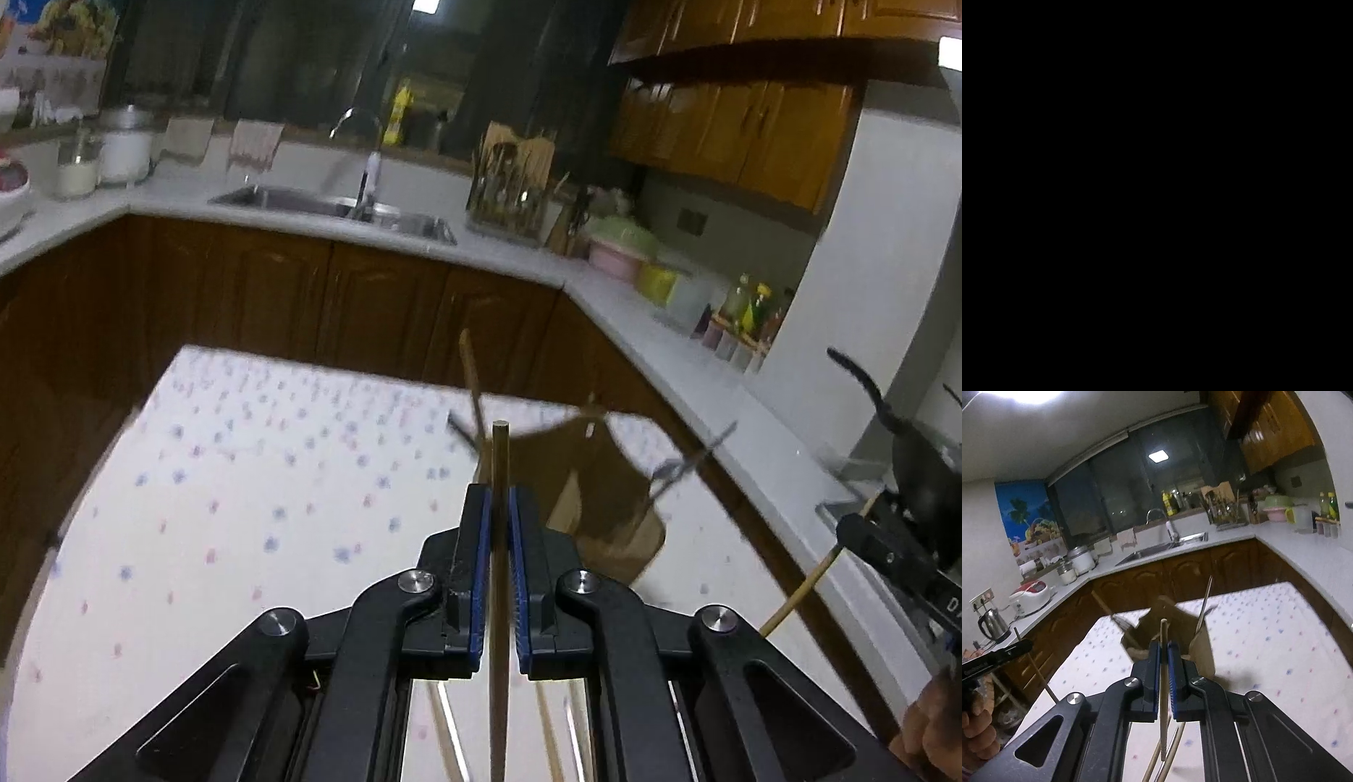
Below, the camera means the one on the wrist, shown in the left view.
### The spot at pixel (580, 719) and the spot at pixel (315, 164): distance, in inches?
It comes to 71.6 in.

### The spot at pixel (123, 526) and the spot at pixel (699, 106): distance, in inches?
It comes to 66.3 in.

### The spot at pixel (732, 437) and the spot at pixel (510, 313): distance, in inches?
It comes to 33.5 in.

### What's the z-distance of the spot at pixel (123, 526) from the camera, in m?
It's 0.286 m away.

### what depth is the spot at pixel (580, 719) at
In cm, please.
Approximately 27.4 cm.

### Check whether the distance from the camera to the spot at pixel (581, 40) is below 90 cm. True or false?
False.

